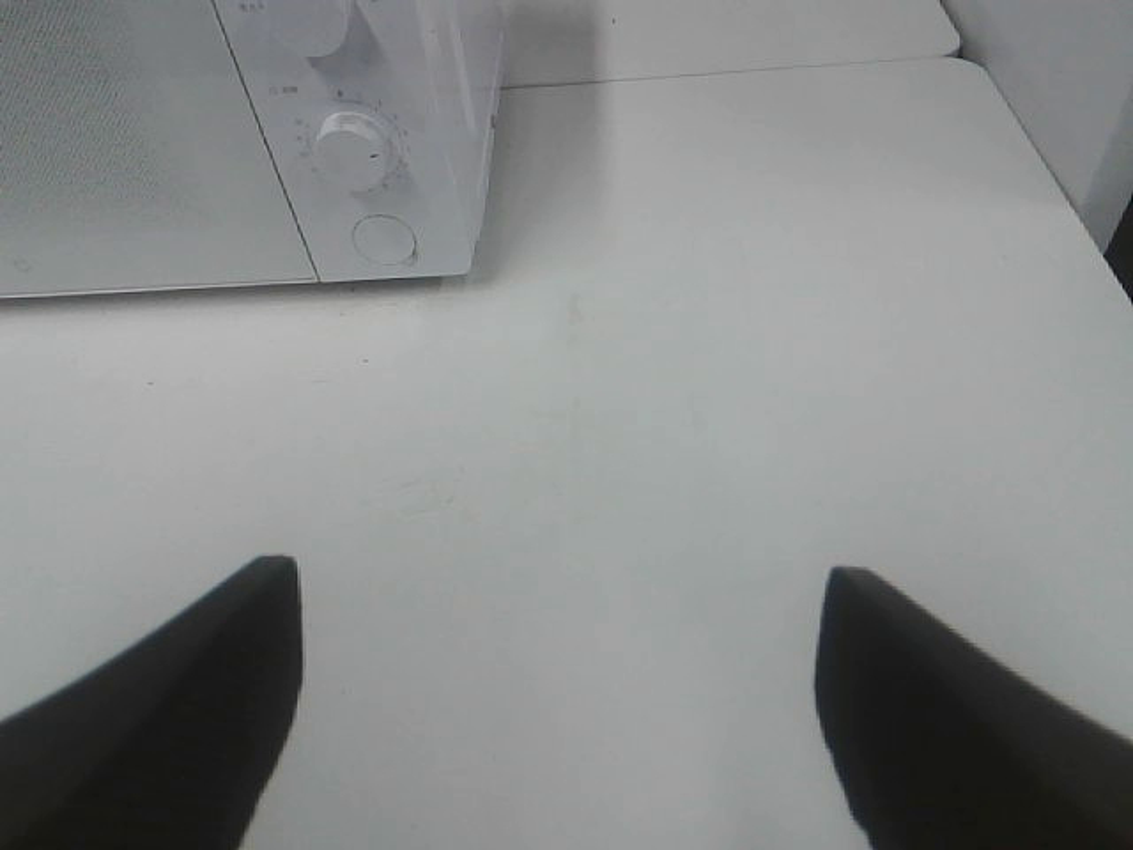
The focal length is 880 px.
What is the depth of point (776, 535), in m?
0.40
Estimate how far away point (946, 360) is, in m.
0.46
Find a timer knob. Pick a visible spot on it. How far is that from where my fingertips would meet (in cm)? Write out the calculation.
Where the fingertips would meet: at (568, 623), depth ≈ 12.0 cm
Timer knob: at (356, 142), depth ≈ 43.2 cm
Forward = object depth − fingertip depth = 43.2 − 12.0 = 31.2 cm
Right of the fingertips ≈ -10.2 cm
Down from the fingertips ≈ -15.3 cm
Distance = √(forward² + right² + down²) = √(31.2² + (-10.2)² + (-15.3)²) = 36.2 cm
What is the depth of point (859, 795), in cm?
10.8
